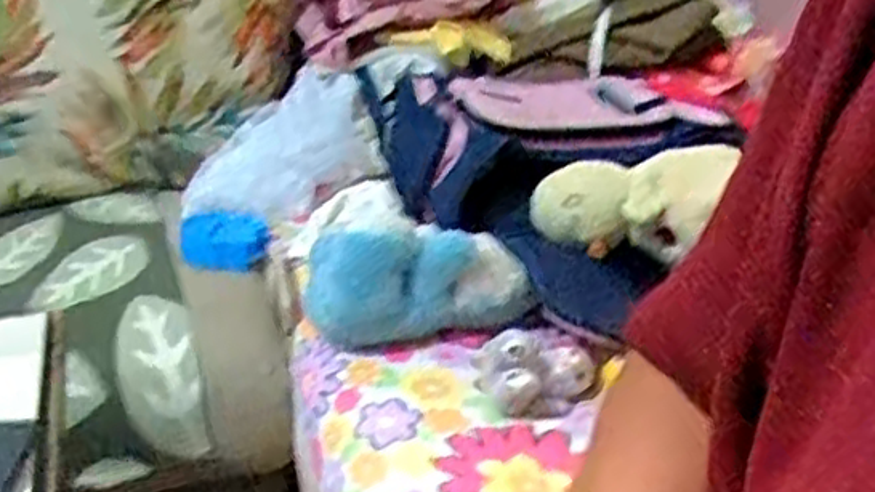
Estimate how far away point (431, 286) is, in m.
0.868
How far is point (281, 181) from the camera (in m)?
1.216
